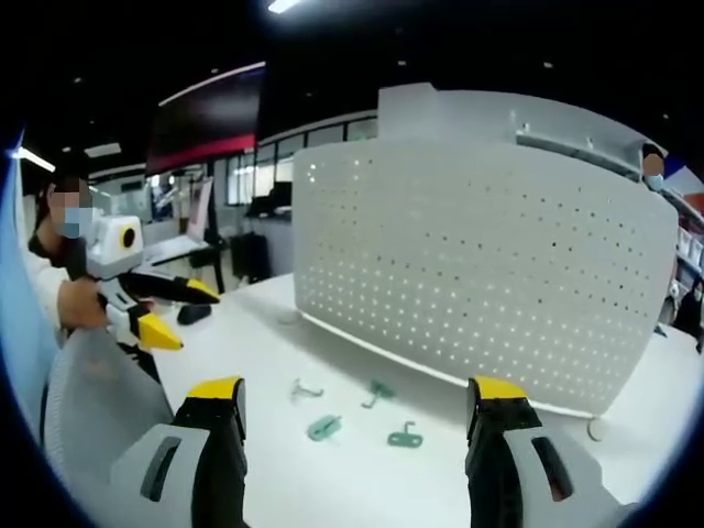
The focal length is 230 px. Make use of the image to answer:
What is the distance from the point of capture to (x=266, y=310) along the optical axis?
0.548 metres

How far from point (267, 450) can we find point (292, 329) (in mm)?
290

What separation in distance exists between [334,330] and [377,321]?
121mm

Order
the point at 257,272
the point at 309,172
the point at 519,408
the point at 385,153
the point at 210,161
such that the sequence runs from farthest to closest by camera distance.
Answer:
the point at 257,272
the point at 210,161
the point at 309,172
the point at 385,153
the point at 519,408

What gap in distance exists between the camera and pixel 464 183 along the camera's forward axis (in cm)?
26.7

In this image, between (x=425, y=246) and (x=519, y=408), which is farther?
(x=425, y=246)

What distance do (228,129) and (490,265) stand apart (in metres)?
0.809

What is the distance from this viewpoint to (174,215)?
3370mm

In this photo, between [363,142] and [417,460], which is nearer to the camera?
[417,460]

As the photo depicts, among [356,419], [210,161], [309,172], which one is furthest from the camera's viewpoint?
[210,161]

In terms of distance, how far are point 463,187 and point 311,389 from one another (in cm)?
36.5

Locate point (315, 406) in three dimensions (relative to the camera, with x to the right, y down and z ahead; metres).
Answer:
(-0.059, 0.194, 0.293)

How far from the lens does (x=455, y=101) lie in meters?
2.095

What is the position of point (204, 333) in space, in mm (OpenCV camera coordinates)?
(-334, 136, 423)

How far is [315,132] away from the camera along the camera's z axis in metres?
4.048

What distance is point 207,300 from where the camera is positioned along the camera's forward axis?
0.810 feet

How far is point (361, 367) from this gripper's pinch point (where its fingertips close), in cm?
27.8

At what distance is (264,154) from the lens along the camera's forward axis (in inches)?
190.24

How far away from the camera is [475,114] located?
202.8 cm

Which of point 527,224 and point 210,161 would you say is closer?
point 527,224

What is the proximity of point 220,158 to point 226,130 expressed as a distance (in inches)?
3.98

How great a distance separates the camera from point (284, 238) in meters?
2.413

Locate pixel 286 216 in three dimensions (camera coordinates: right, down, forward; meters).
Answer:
(-0.808, -0.654, 2.588)

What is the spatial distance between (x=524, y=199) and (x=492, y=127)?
273.2 centimetres

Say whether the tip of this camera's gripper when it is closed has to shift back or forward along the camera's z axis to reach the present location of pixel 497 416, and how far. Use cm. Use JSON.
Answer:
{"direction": "back", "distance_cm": 6.1}

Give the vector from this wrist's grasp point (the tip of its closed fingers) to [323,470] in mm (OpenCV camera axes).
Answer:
(-48, 174, 67)

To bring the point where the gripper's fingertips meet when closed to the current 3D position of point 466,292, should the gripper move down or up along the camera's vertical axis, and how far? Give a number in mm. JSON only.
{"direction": "up", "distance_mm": 27}
